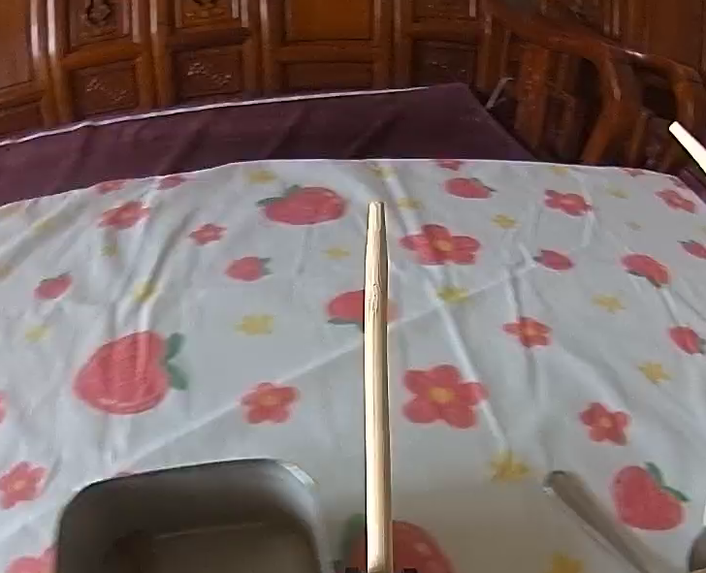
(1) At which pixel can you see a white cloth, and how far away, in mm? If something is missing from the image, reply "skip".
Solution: 15,323, 431 millimeters
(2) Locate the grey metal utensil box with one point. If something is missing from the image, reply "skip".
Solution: 179,536
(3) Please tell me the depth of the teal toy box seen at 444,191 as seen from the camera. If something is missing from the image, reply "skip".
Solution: skip
